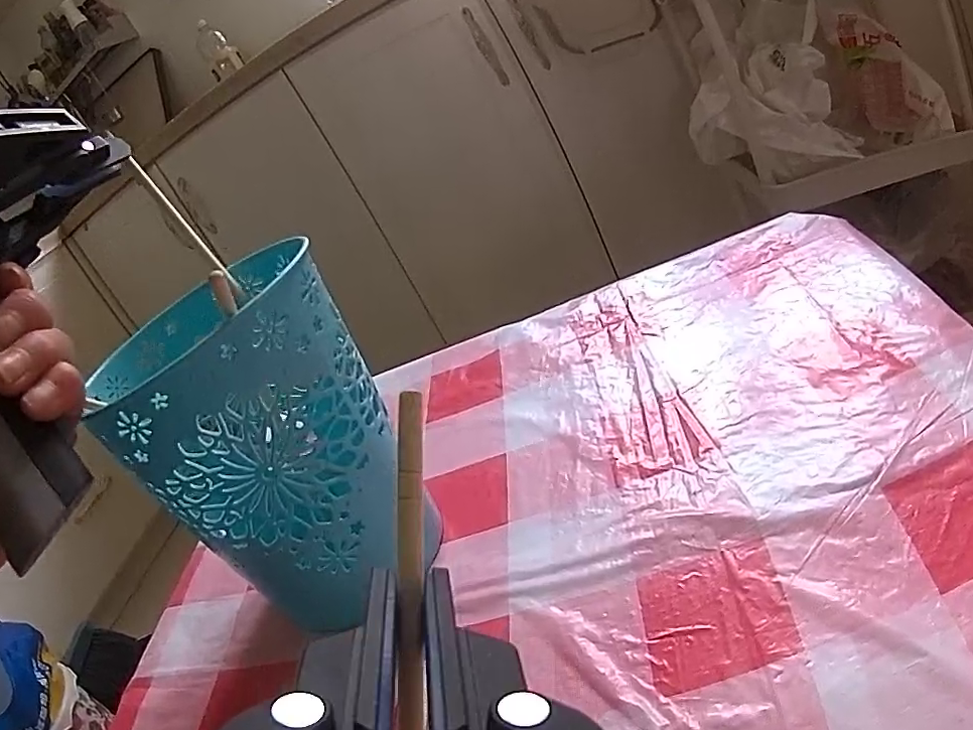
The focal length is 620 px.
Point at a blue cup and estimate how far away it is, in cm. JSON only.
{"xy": [267, 460], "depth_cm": 23.5}
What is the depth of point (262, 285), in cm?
31.0
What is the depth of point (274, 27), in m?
1.343
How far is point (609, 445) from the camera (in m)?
0.304
